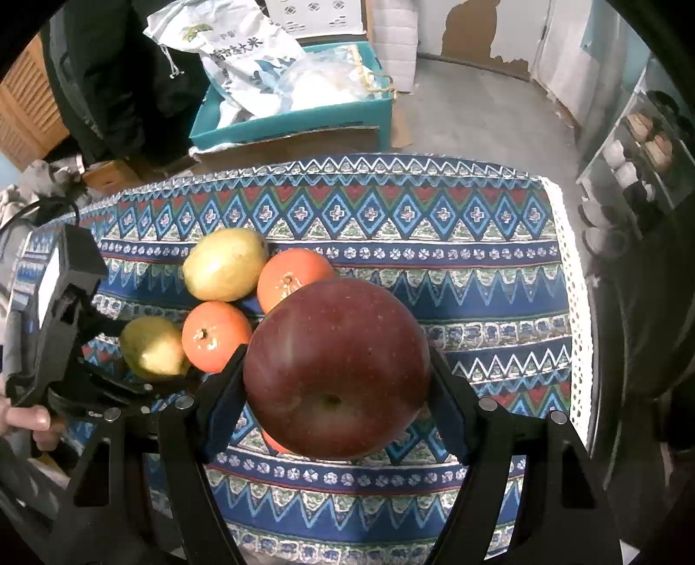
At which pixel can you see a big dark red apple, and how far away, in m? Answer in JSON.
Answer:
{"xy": [334, 339], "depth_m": 0.077}

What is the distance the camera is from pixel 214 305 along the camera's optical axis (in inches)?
8.15

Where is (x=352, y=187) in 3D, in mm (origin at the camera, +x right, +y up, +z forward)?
(16, 96, 263)

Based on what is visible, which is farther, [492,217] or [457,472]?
[492,217]

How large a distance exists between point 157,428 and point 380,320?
0.254 feet

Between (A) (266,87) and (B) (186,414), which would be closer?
(B) (186,414)

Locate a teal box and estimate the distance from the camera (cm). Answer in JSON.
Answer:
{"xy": [282, 121], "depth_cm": 36.7}

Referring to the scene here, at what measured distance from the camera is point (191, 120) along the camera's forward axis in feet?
1.723

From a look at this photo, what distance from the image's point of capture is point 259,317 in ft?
0.804

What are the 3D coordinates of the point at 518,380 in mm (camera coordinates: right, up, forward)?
(162, -88, 186)

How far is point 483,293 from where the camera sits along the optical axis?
8.78 inches

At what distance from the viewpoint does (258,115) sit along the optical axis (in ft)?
1.303

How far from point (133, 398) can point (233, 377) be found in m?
0.131

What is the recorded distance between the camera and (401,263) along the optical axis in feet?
0.809

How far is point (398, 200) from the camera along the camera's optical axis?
258 millimetres

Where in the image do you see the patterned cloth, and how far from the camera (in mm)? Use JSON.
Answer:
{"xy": [478, 304], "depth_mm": 222}

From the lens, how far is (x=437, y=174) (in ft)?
0.826

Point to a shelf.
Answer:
[640,148]

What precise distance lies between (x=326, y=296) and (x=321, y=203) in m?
0.198

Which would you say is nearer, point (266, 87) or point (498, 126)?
point (266, 87)

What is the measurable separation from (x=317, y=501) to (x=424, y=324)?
7.22 inches
